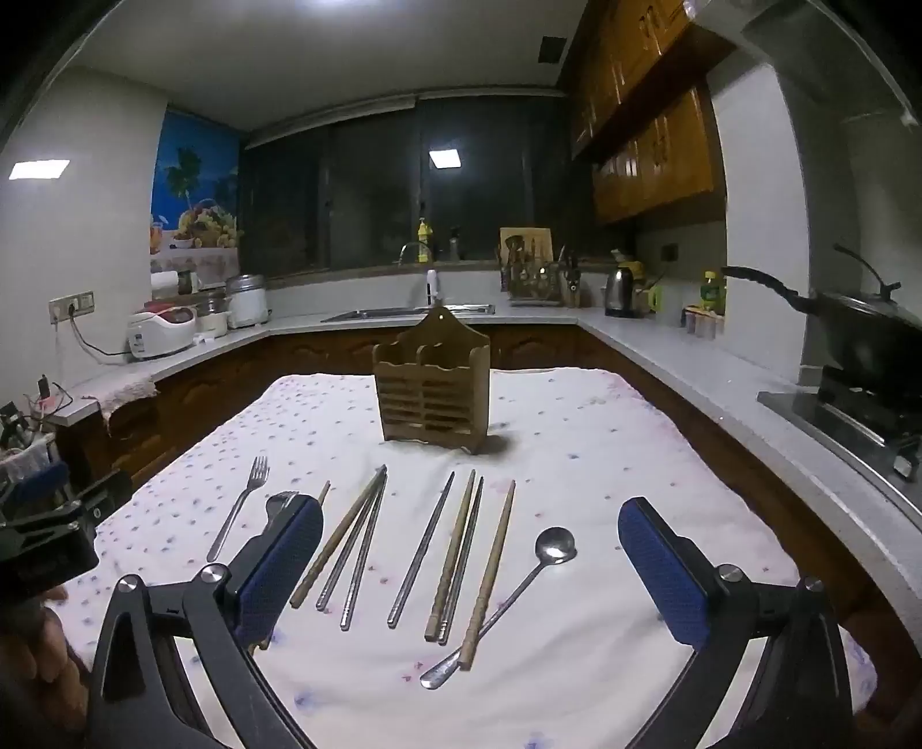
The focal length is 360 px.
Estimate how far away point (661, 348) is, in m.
0.823
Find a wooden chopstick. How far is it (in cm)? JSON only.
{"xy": [468, 649], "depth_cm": 19.5}
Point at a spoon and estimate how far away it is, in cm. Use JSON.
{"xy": [555, 544], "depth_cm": 28.0}
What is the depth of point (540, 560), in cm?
27.9
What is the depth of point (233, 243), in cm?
193.9
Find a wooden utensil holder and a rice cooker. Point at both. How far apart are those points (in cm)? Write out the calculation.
Wooden utensil holder: pixel (433, 373), depth ~ 45.1 cm
Rice cooker: pixel (245, 292), depth ~ 162.4 cm
Offset in the image plane ~ 130.4 cm
Depth offset = 162.4 - 45.1 = 117.3 cm
Distance = sqrt(offset in the image plane**2 + depth offset**2) = sqrt(130.4**2 + 117.3**2) = 175.4 cm
